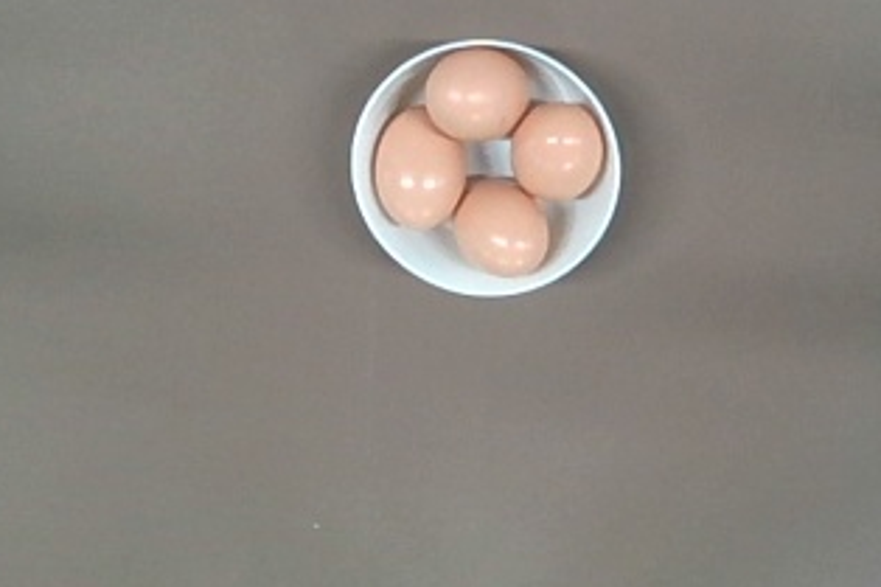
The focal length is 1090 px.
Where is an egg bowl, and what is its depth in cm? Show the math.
Pixel: (430, 254)
Opposite edges: (352, 168), (621, 168)
Size in pixels = 621 - 352 = 269 px
Physical size ≈ 12.1 cm
Depth = focal length * physical size / size in pixels = 1090 * 12.1 / 269 = 49.0 cm
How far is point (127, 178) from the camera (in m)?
0.543
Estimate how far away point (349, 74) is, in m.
0.514
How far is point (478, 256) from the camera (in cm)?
49.2
